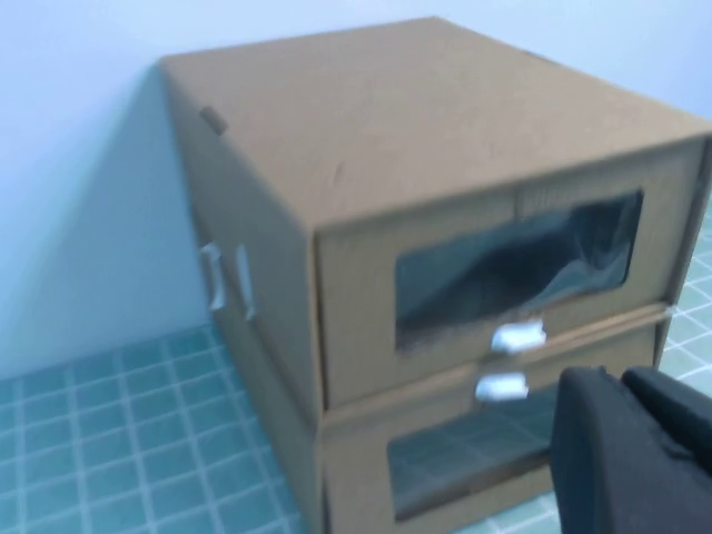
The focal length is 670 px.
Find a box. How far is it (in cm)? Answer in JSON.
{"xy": [421, 186], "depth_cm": 38.3}
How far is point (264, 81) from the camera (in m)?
0.56
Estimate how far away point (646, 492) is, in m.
0.08
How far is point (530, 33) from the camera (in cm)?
74.8
